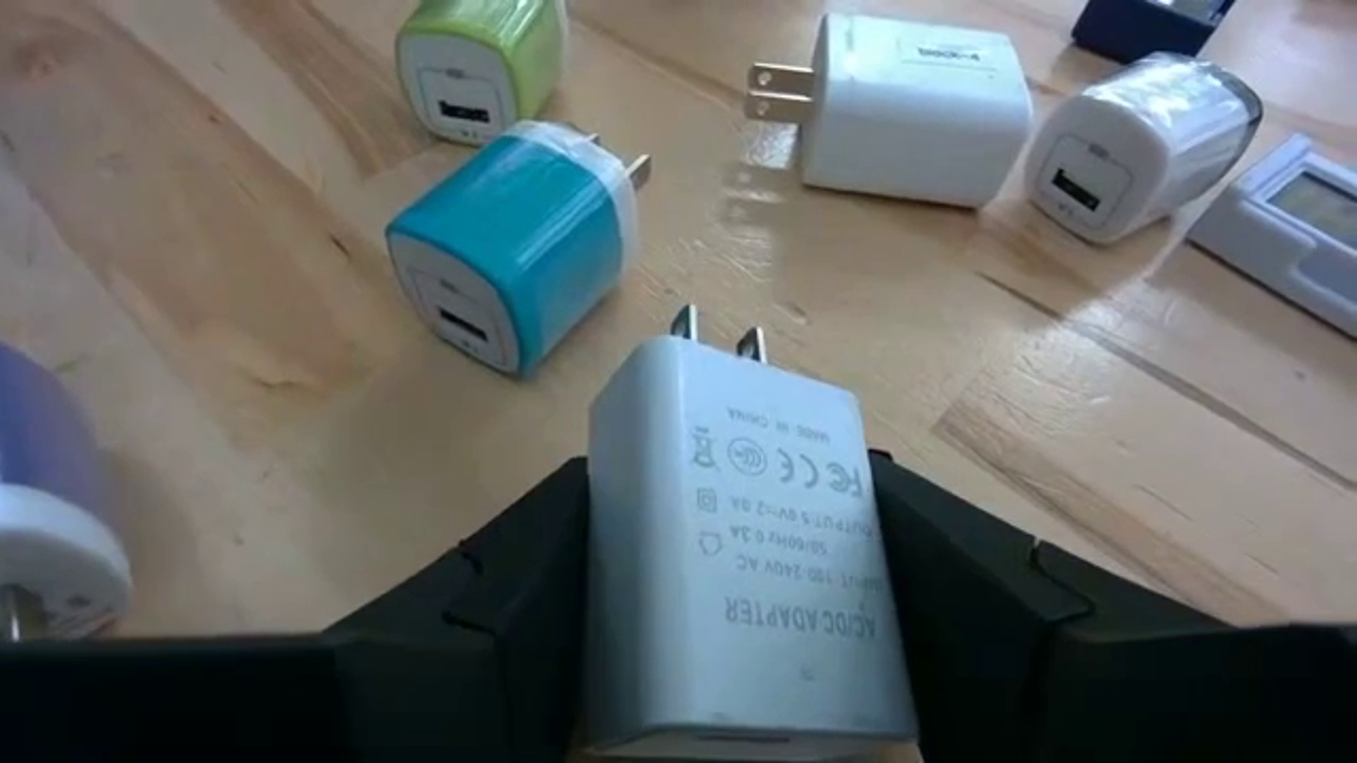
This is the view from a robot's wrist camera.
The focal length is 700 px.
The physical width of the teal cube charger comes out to 45 millimeters.
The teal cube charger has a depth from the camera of 108 millimeters.
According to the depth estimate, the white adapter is 82 millimeters from the camera.
